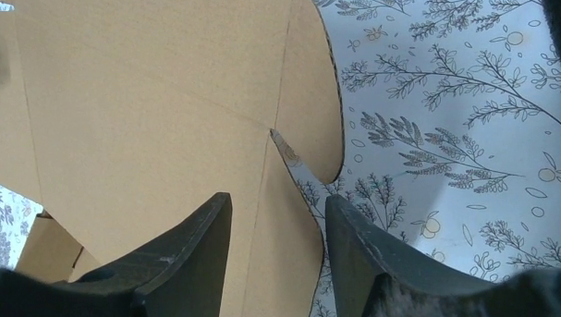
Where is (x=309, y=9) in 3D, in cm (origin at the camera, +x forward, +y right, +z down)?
(13.6, 1.0, -5.1)

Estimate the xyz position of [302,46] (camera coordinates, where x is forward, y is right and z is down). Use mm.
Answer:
(142, 8, -40)

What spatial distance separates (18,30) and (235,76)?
213 mm

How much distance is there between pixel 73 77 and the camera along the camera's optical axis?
25.5cm

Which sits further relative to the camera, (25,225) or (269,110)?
(25,225)

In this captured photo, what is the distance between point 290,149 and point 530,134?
174 millimetres

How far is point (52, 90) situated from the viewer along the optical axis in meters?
0.280

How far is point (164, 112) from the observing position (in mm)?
206

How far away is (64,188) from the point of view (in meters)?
0.319

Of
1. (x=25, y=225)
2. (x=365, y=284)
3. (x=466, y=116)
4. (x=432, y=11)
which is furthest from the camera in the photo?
(x=25, y=225)

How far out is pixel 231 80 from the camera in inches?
6.70

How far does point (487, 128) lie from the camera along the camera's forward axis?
257 mm

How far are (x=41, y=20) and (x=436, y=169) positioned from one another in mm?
281

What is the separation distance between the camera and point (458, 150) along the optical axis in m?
0.264

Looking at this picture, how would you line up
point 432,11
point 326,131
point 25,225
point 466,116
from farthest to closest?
point 25,225
point 432,11
point 466,116
point 326,131

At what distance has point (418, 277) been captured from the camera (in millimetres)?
71

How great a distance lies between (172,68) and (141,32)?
2.7 cm

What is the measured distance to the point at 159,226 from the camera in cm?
24.6

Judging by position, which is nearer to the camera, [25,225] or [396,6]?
[396,6]

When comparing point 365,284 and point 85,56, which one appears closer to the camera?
point 365,284

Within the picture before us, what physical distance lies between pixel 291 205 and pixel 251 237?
0.036 metres

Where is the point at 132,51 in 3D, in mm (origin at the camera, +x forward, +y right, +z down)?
(207, -77, -56)

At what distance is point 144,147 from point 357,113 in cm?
15.7
